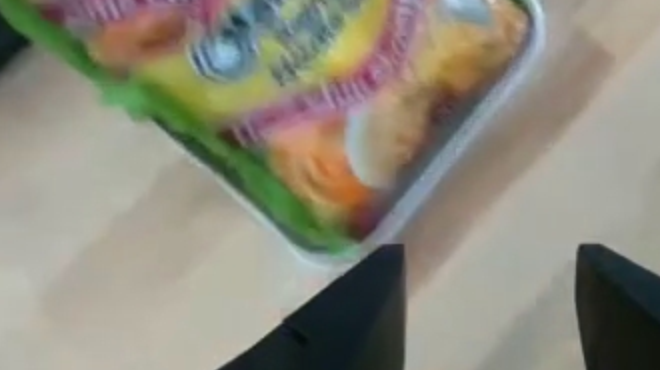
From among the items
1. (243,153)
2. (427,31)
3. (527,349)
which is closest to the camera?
(427,31)

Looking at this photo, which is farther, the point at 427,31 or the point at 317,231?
the point at 317,231

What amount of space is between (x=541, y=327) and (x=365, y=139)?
0.138 m

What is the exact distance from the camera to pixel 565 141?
31.6 centimetres

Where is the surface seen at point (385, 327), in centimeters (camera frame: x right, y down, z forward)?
(0.7, 1.7, 8.1)

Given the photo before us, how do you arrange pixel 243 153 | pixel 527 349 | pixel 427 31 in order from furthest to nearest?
pixel 527 349, pixel 243 153, pixel 427 31

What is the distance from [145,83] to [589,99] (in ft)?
0.703

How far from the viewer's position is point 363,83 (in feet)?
0.761

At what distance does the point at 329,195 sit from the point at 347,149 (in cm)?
2.1

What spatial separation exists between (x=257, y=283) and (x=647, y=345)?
0.257 m

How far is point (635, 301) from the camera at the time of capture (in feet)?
0.251

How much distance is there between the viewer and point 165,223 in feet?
1.079

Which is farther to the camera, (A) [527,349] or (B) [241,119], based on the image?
(A) [527,349]

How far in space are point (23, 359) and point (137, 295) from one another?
5.7 centimetres

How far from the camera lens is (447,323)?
30.6cm

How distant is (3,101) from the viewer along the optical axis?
1.145 ft

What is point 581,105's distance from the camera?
0.318 metres

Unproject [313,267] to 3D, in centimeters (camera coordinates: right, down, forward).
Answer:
(-0.7, 3.9, 31.7)

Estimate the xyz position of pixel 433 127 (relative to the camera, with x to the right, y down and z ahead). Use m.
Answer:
(0.040, -0.022, 0.247)

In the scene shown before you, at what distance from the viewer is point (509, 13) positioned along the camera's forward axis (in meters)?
0.238

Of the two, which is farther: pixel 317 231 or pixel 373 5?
pixel 317 231

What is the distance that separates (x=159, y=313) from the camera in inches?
12.64

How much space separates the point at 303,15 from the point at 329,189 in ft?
0.210
